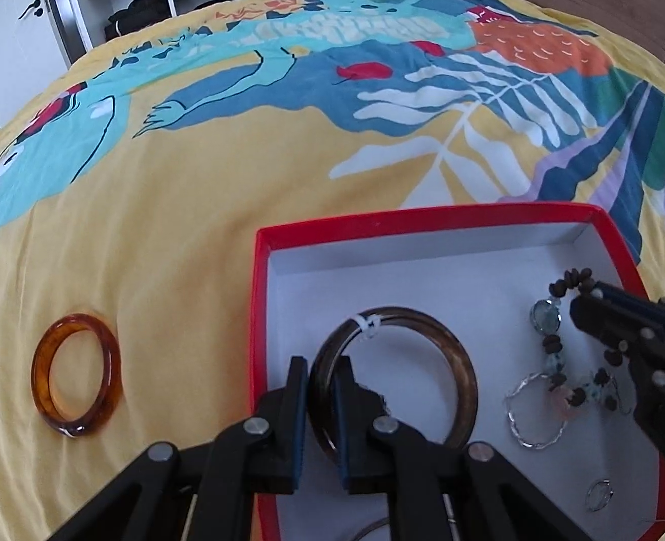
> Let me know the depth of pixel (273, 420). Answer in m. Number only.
0.080
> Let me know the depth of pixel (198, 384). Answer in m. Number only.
0.128
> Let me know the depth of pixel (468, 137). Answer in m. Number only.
0.211
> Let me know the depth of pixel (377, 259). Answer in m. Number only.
0.156
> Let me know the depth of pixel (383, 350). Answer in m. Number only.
0.138
